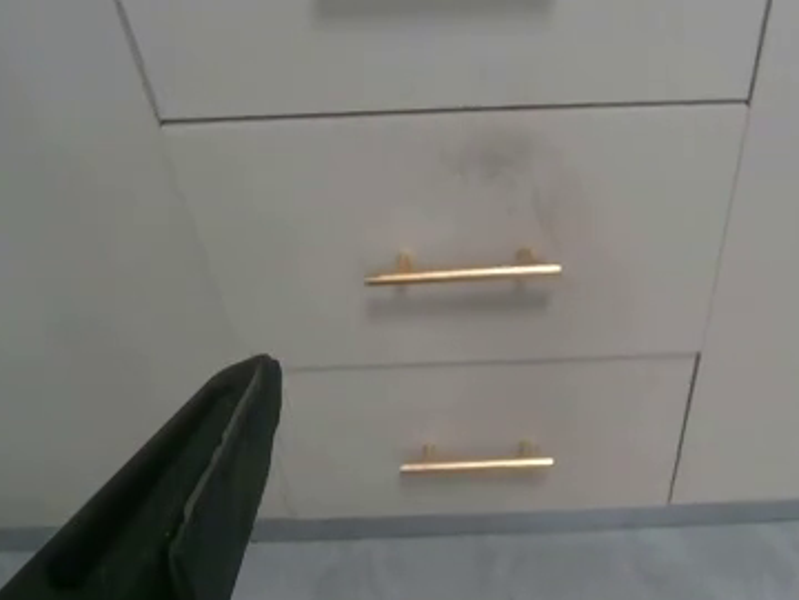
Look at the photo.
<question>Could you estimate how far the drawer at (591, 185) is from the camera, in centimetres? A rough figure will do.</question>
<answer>51 cm</answer>
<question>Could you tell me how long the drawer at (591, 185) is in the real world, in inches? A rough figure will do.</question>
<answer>15 in</answer>
